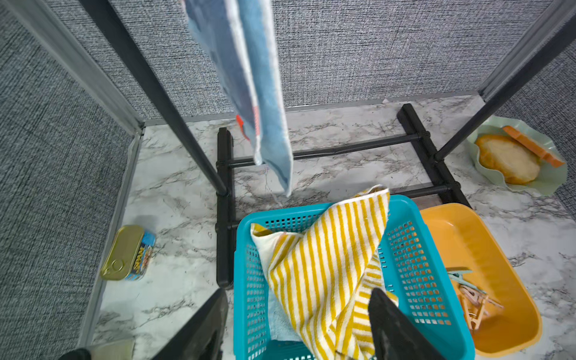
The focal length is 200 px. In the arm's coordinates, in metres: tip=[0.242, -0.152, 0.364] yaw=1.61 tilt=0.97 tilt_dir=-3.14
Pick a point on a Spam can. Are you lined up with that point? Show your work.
Spam can: at (130, 251)
Spot straight below the gripper: (286, 299)
Gap right in the image ≈ -0.299 m
Gap up in the image ≈ 0.076 m
Image right, in the arm's axes = (cos(yaw), sin(yaw)) = (cos(1.61), sin(1.61)) = (-0.039, 0.999)
Image up, in the arm's axes = (-sin(yaw), cos(yaw)) = (-0.999, -0.039)
Move = gap right × image right + gap up × image up = -0.299 × (-0.039, 0.999) + 0.076 × (-0.999, -0.039) = (-0.064, -0.302) m
New position = tip + move = (0.242, -0.152) + (-0.064, -0.302) = (0.178, -0.454) m
Distance to move = √((-0.064)² + (-0.302)²) = 0.309 m
Lined up (within 0.02 m)? 0.309 ≥ 0.02, so no
